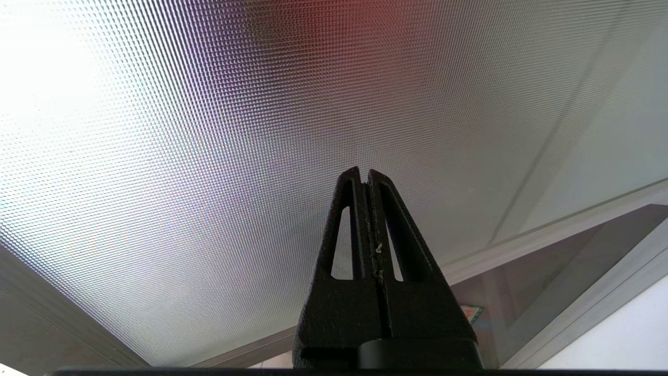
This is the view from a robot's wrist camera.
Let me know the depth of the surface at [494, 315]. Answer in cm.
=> 67.2 cm
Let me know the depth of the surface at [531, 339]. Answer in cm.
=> 73.1 cm
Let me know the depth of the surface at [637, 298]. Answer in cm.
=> 55.4 cm
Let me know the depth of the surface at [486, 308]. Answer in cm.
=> 64.7 cm
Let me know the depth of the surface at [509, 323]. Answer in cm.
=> 69.8 cm
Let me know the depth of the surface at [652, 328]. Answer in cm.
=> 52.3 cm
